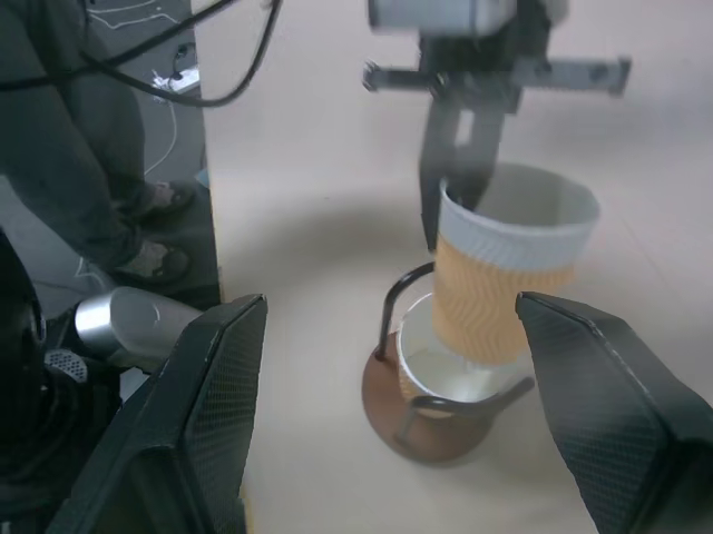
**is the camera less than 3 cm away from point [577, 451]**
Nope.

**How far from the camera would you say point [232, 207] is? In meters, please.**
0.427

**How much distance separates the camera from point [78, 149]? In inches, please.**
33.2

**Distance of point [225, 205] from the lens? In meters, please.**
0.429

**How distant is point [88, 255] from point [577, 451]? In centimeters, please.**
115.0

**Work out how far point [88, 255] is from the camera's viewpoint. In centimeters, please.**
102.1

